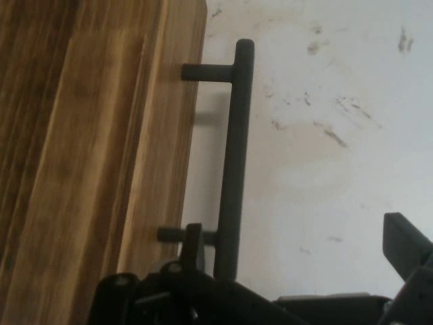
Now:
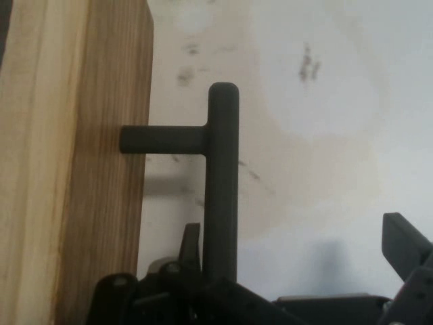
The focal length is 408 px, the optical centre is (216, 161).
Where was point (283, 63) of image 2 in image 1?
[385, 40]
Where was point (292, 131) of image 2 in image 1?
[394, 86]
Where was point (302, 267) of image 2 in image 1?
[403, 176]
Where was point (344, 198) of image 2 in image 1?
out of view
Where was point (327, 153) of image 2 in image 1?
[420, 100]
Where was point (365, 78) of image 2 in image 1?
out of view
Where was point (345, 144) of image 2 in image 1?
out of view
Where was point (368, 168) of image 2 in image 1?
out of view
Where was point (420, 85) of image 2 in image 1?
out of view
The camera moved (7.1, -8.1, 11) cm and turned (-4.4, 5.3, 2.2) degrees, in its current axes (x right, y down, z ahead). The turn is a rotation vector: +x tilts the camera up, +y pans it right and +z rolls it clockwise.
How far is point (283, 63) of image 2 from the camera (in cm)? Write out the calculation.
In image 1: (385, 40)
Lens distortion: small
Corrected for the turn = (385, 40) rotated by (4.4, -5.3, -2.2) degrees = (341, 4)
Parallax in y = 4 - 63 = -59 px
Pixels from centre = 4 - 161 = -157 px
Depth = (focal length * move down - pixels from centre * move ahead) / parallax = (408 * (-8.1) - (-157) * 11) / (-59) = (-3304.8 - (-1727)) / (-59) = -1577.8 / (-59) = 26.7 cm
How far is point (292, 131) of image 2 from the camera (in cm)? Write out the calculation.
In image 1: (394, 86)
Lens distortion: small
Corrected for the turn = (394, 86) rotated by (4.4, -5.3, -2.2) degrees = (350, 50)
Parallax in y = 50 - 131 = -81 px
Pixels from centre = 50 - 161 = -111 px
Depth = (focal length * move down - pixels from centre * move ahead) / parallax = (408 * (-8.1) - (-111) * 11) / (-81) = (-3304.8 - (-1221)) / (-81) = -2083.8 / (-81) = 25.7 cm
